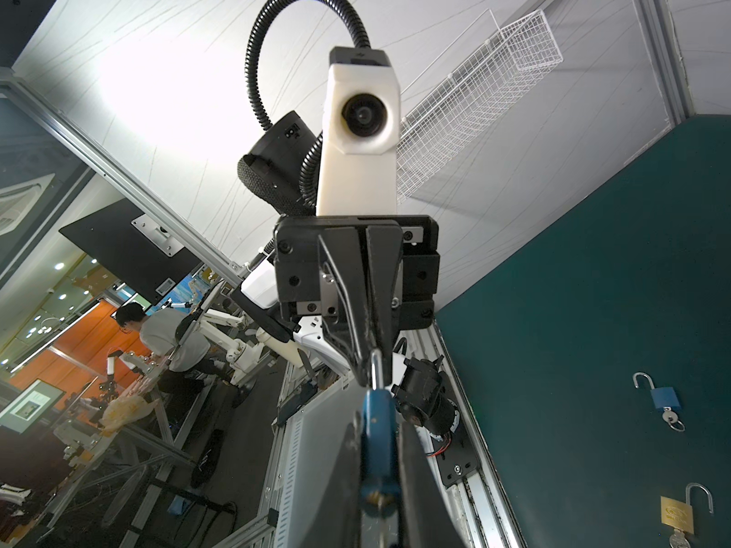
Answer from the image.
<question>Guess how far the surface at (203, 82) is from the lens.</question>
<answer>Around 0.612 m</answer>
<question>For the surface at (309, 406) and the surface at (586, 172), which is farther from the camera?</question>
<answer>The surface at (309, 406)</answer>
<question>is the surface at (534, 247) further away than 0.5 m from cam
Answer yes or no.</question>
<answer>Yes</answer>
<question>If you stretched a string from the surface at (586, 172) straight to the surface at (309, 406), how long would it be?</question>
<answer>Around 0.940 m</answer>
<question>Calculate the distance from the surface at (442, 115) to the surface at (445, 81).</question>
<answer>Around 0.059 m</answer>
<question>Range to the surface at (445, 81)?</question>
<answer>Around 0.612 m</answer>
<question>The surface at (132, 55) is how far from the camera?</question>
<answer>Around 0.589 m</answer>
